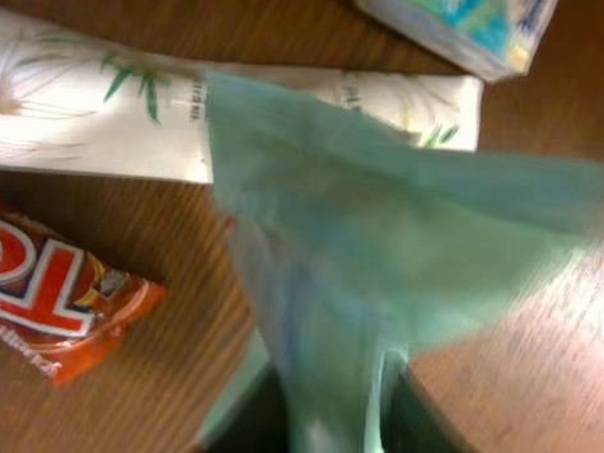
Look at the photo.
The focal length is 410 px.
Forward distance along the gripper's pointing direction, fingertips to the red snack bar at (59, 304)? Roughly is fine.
6 centimetres.
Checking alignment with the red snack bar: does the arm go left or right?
Left.
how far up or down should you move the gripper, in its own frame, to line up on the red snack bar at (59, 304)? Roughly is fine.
2 centimetres down.
